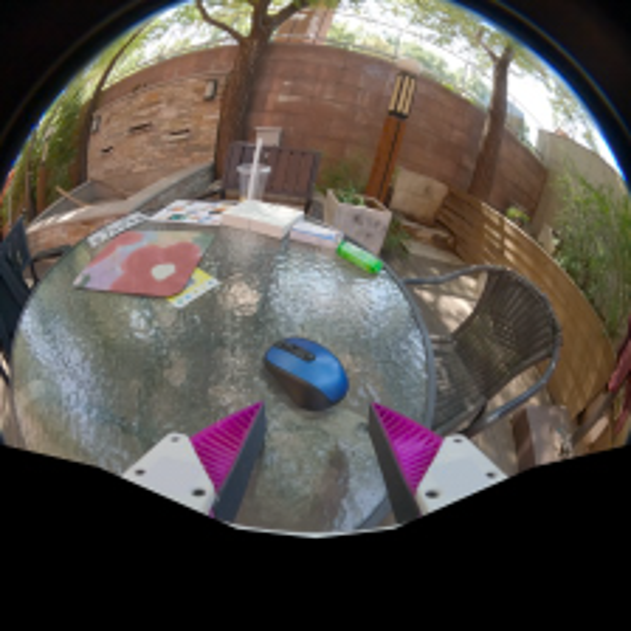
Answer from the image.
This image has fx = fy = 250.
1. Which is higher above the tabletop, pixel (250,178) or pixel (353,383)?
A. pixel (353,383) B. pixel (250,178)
B
